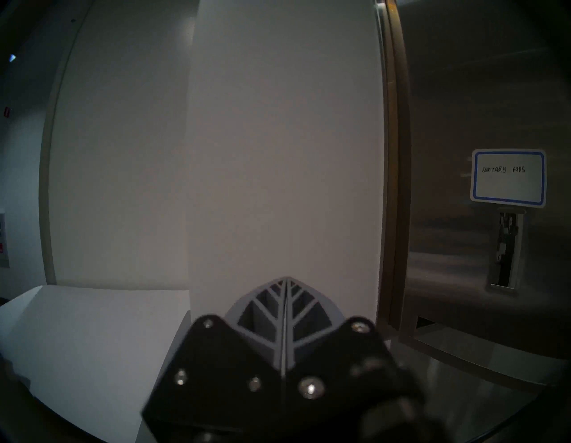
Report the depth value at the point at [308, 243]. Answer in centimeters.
29.9cm

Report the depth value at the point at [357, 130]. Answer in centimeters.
29.4cm

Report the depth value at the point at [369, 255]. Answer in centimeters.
31.8cm

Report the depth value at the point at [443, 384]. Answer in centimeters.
40.0cm

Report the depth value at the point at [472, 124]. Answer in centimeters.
24.7cm

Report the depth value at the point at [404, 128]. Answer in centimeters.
28.2cm

